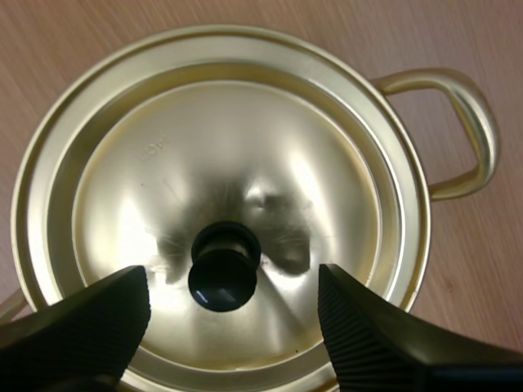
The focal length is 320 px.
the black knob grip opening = 2.0 centimetres
